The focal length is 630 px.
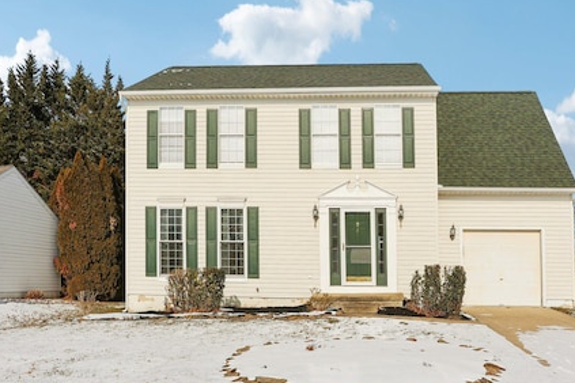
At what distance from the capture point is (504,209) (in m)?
17.2

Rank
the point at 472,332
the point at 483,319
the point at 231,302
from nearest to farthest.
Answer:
the point at 472,332, the point at 483,319, the point at 231,302

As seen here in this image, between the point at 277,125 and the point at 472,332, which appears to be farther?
the point at 277,125

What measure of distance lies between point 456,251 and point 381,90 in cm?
497

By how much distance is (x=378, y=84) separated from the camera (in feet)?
54.6

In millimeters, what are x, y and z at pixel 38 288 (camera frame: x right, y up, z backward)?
(-9136, -3596, -23892)

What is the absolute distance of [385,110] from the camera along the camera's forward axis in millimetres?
16640

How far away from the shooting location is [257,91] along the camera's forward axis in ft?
55.5

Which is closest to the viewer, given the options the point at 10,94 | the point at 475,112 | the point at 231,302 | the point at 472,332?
the point at 472,332

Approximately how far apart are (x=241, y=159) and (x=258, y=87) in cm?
200

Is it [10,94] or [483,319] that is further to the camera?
[10,94]

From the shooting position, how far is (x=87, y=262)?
22.3 metres

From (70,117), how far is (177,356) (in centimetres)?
2903

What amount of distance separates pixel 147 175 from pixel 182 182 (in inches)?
38.8

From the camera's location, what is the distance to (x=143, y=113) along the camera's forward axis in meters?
17.5

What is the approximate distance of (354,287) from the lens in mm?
16109

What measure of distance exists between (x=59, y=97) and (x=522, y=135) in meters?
27.9

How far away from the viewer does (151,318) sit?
14.3 m

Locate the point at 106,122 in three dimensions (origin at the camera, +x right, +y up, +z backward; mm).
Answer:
(-9862, 3755, -35418)

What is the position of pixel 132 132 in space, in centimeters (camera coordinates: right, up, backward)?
(-418, 160, -1747)

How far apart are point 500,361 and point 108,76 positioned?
3470cm

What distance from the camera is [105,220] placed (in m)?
22.8

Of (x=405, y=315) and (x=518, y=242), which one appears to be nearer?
(x=405, y=315)
